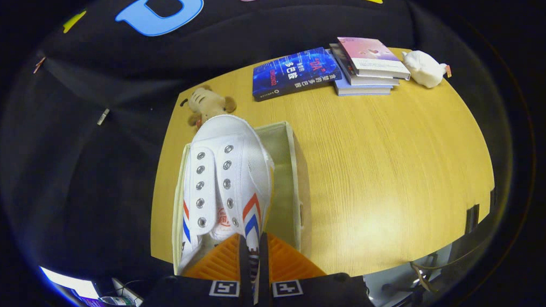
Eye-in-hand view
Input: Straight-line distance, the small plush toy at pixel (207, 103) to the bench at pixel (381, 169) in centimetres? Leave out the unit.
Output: 52.7
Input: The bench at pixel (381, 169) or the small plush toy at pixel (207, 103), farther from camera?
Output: small plush toy
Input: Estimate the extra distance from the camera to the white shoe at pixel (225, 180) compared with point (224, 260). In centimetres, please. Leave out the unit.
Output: 5.0
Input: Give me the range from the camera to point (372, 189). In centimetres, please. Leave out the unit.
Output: 31.8
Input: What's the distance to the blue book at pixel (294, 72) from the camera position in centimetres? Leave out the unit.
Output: 46.6
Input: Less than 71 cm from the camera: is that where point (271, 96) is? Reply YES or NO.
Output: YES
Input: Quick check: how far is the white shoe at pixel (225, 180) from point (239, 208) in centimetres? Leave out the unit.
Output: 2.9
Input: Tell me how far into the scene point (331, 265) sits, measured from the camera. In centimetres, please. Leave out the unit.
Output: 27.1
